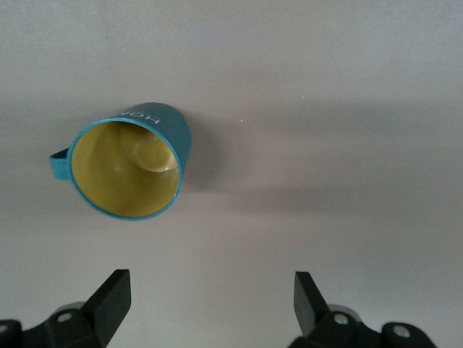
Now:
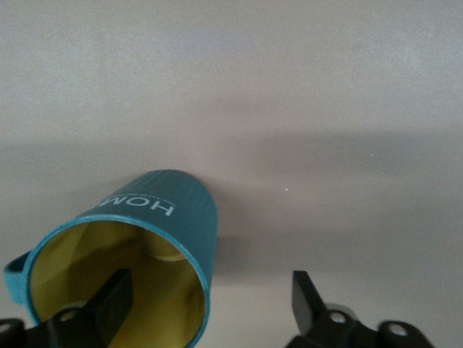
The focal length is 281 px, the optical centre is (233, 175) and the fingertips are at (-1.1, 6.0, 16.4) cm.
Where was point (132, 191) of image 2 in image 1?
[132, 110]
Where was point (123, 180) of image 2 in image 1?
[121, 109]
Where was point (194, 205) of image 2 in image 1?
[173, 122]
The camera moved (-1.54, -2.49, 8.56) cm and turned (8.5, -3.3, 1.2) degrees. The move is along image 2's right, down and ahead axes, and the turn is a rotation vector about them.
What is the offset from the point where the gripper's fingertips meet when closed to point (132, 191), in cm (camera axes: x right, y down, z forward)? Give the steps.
Match in image 1: (132, 110)
Lens distortion: small
Corrected for the turn = (132, 110) rotated by (-8.5, 3.3, -1.2) degrees = (151, 155)
Parallax in y = 155 - 191 = -36 px
Pixels from centre = 155 - 175 = -20 px
Depth = (focal length · move down - pixels from centre · move ahead) / parallax = (281 · (-2.49) - (-20) · 8.56) / (-36) = (-699.69 - (-171.2)) / (-36) = -528.49 / (-36) = 14.7 cm
Right of the camera = (x - centre x) · depth / focal length = (132 - 233) · 14.7 / 281 = -5.3 cm
Down from the camera = (y - centre y) · depth / focal length = (191 - 175) · 14.7 / 281 = 0.8 cm
From the fingertips = (right, down, depth) - fingertips = (-5.3, 0.8, 14.7) - (-1.1, 6.0, 16.4) = (-4.2, -5.2, -1.7) cm
Between the fingers? no
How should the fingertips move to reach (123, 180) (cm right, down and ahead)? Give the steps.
Match in image 1: (121, 109)
Lens distortion: small
Corrected for the turn = (121, 109) rotated by (-8.5, 3.3, -1.2) degrees = (141, 155)
Parallax in y = 155 - 180 = -25 px
Pixels from centre = 155 - 175 = -20 px
Depth = (focal length · move down - pixels from centre · move ahead) / parallax = (281 · (-2.49) - (-20) · 8.56) / (-25) = (-699.69 - (-171.2)) / (-25) = -528.49 / (-25) = 21.1 cm
Right of the camera = (x - centre x) · depth / focal length = (123 - 233) · 21.1 / 281 = -8.3 cm
Down from the camera = (y - centre y) · depth / focal length = (180 - 175) · 21.1 / 281 = 0.4 cm
From the fingertips = (right, down, depth) - fingertips = (-8.3, 0.4, 21.1) - (-1.1, 6.0, 16.4) = (-7.2, -5.6, 4.7) cm
Between the fingers? no
